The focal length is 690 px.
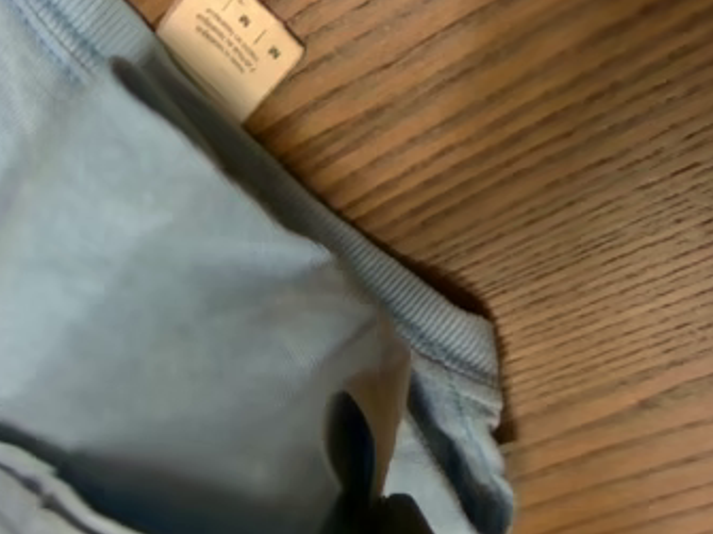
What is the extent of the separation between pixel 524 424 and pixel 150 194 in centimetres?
11.5

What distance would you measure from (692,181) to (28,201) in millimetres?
158

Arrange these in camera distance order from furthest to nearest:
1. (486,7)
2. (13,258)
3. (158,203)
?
(13,258), (158,203), (486,7)

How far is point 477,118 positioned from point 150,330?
0.341 ft

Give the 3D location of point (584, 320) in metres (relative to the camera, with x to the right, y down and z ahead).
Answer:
(0.056, 0.013, 0.167)

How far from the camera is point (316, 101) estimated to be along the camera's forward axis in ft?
0.499

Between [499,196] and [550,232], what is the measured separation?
1.5 centimetres

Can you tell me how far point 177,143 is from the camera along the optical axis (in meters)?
0.156

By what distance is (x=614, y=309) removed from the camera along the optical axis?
0.163 metres

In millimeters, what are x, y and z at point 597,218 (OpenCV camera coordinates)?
(53, -11, 152)

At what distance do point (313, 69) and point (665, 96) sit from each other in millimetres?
72

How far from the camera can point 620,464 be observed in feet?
0.616

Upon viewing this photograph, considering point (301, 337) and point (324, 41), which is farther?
point (301, 337)

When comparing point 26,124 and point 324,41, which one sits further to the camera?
point 26,124

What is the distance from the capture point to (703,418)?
0.173 m

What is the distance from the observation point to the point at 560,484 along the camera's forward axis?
0.196 meters

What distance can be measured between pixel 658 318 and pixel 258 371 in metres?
0.102

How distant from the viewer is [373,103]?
0.489 ft

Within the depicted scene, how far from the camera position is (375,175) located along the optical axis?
15.8 centimetres

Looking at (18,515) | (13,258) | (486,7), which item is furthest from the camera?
(18,515)

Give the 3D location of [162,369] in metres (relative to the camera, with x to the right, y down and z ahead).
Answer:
(-0.054, 0.029, 0.194)

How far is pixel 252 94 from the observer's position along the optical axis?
0.154 metres

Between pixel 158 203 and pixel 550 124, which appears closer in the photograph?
pixel 550 124
